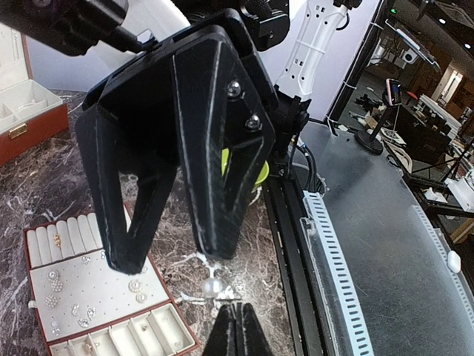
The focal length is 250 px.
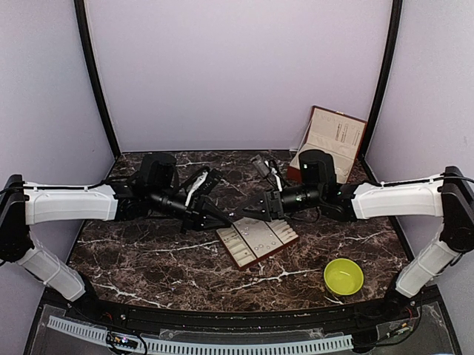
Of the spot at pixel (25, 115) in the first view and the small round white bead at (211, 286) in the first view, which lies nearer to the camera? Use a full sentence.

Out of the spot at pixel (25, 115) in the first view and the small round white bead at (211, 286) in the first view, closest to the camera is the small round white bead at (211, 286) in the first view.

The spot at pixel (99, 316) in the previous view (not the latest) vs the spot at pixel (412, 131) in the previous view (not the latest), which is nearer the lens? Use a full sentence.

Weighing the spot at pixel (99, 316) in the previous view (not the latest) against the spot at pixel (412, 131) in the previous view (not the latest) for camera distance, the nearer is the spot at pixel (99, 316) in the previous view (not the latest).

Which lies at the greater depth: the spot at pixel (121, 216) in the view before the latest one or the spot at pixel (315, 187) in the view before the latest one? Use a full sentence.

Of the two, the spot at pixel (121, 216) in the view before the latest one and the spot at pixel (315, 187) in the view before the latest one, the farther is the spot at pixel (315, 187) in the view before the latest one.

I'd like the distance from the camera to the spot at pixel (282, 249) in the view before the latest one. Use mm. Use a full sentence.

The camera sees the spot at pixel (282, 249) in the view before the latest one at a depth of 379mm.

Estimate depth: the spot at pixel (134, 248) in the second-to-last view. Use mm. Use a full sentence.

The image puts the spot at pixel (134, 248) in the second-to-last view at a depth of 101mm.

